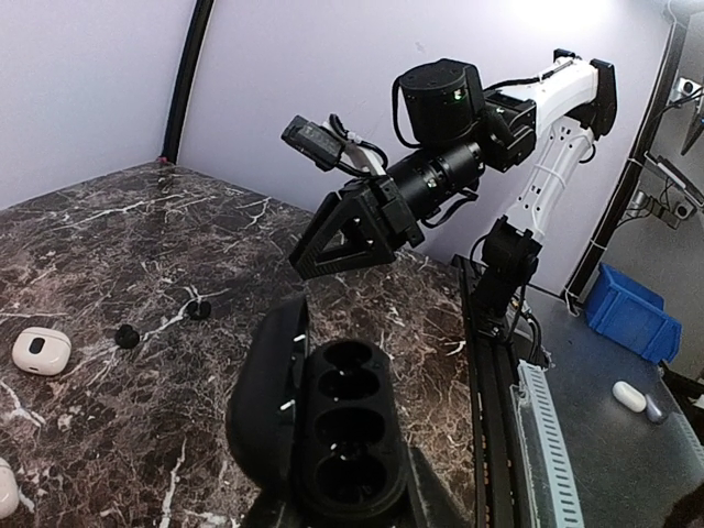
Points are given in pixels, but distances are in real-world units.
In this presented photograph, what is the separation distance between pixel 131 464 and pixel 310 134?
11.47 inches

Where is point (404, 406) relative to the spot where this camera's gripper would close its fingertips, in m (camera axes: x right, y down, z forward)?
(0.059, 0.086, 0.264)

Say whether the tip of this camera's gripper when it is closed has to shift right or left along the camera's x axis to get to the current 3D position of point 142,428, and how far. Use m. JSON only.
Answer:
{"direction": "left", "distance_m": 0.156}

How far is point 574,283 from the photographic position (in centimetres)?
75.3

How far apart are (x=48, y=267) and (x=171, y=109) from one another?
58.9 centimetres

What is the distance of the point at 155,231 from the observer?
19.85 inches

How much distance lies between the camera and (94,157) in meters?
0.614

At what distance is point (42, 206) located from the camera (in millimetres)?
456

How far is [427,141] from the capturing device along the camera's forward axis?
31.5 cm

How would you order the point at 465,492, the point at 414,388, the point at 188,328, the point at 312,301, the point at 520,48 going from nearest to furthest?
the point at 465,492 → the point at 188,328 → the point at 414,388 → the point at 312,301 → the point at 520,48

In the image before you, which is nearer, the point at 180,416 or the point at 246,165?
the point at 180,416

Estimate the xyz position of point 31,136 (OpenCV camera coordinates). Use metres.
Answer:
(-0.509, -0.210, 0.445)

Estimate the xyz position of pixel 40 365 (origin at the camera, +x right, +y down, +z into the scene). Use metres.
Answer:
(-0.244, 0.081, 0.229)

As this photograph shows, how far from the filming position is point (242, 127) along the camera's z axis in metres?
0.808

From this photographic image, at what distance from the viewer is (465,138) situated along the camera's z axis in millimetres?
315

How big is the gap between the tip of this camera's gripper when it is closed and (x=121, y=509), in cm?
20.1

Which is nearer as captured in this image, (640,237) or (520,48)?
(520,48)

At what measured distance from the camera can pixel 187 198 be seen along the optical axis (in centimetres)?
63.7

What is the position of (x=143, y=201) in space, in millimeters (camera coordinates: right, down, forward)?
(-338, -109, 575)

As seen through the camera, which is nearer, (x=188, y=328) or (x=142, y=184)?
(x=188, y=328)

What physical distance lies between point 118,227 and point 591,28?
0.938 metres

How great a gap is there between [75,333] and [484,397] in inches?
17.45

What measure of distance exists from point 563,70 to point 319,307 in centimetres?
44.8

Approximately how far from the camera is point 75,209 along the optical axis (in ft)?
1.571

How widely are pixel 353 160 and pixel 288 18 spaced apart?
23.26 inches

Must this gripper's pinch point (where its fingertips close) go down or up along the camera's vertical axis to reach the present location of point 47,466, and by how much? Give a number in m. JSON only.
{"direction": "down", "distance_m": 0.085}

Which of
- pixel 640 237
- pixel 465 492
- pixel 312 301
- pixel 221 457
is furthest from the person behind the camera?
pixel 640 237
